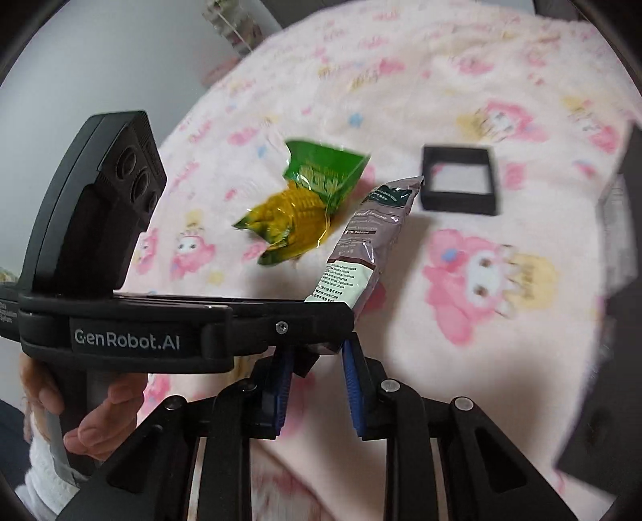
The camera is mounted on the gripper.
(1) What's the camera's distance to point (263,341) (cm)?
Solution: 8.1 centimeters.
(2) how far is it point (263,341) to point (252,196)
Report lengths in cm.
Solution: 22.8 centimeters.
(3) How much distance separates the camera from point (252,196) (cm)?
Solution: 27.1 centimeters.
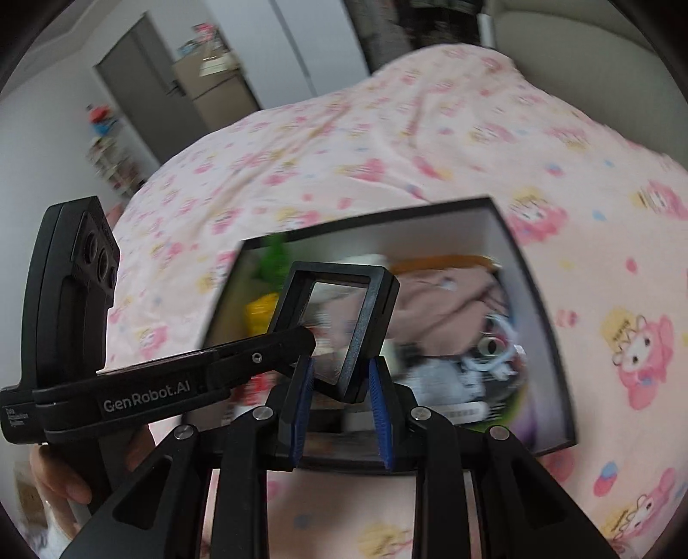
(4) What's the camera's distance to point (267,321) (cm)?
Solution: 25.0 centimeters.
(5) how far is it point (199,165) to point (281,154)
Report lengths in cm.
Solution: 42.4 centimeters.
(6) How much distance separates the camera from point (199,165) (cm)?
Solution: 80.5 centimeters.
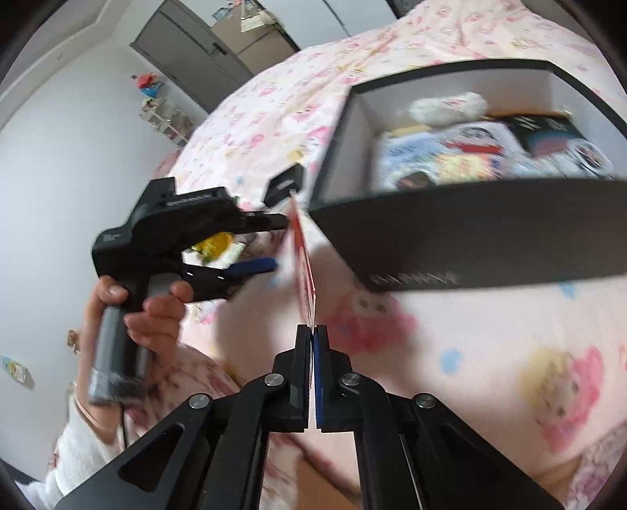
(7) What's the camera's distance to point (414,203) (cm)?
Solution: 11.7 centimeters.
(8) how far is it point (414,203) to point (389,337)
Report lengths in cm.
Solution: 11.2 centimeters.
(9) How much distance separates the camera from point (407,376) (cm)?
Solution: 15.9 centimeters.
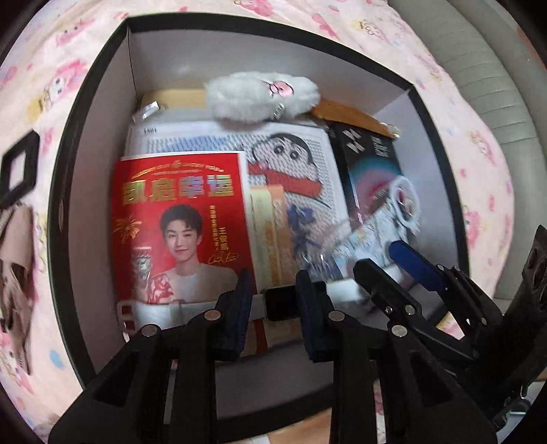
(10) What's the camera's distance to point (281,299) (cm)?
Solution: 13.0 centimeters.
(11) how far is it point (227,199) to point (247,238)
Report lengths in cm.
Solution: 2.7 centimeters.
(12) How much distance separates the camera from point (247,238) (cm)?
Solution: 13.2 centimeters.
